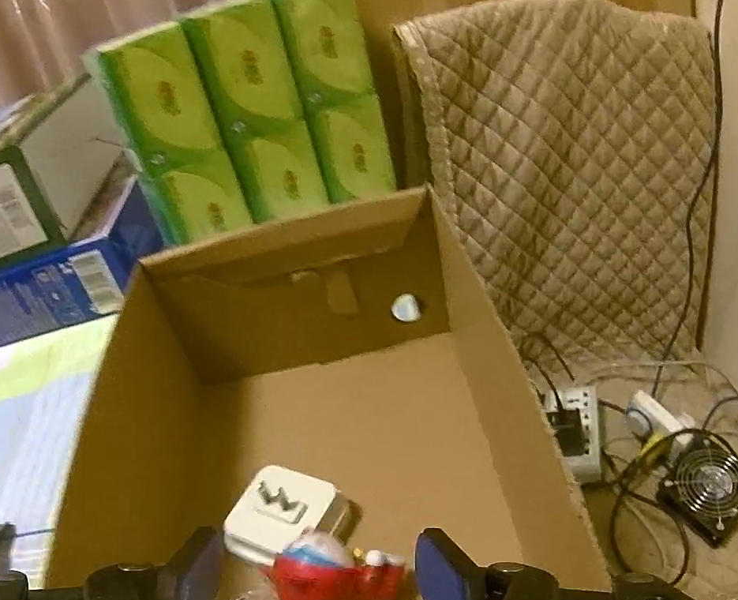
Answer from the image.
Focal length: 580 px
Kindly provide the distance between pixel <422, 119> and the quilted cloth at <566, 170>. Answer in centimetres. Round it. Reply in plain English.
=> A string stretched from pixel <422, 119> to the quilted cloth at <566, 170> would measure 19 centimetres.
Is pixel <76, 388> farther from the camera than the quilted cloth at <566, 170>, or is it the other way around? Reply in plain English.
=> Between pixel <76, 388> and the quilted cloth at <566, 170>, the greater distance from the camera belongs to the quilted cloth at <566, 170>.
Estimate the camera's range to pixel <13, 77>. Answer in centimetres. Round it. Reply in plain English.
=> From the lens, pixel <13, 77> is about 129 centimetres away.
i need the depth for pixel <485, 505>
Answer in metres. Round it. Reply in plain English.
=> In camera coordinates, pixel <485, 505> has a depth of 0.34 metres.
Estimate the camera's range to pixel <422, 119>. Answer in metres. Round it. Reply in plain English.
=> From the lens, pixel <422, 119> is about 0.64 metres away.
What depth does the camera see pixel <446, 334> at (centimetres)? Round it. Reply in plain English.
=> Relative to the camera, pixel <446, 334> sits at a depth of 47 centimetres.
